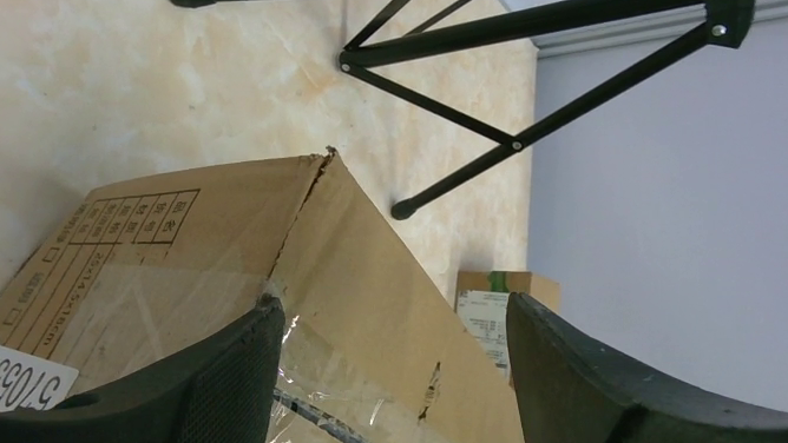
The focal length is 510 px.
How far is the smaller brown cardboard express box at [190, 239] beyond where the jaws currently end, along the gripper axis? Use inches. About 1.3 in, forward only.
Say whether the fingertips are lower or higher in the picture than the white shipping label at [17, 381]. In the picture, the fingertips appear higher than the white shipping label at [17, 381].
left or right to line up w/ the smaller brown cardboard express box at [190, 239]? Left, judging by the image.
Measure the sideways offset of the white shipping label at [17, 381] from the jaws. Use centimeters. I'd say 14.1 cm to the left.
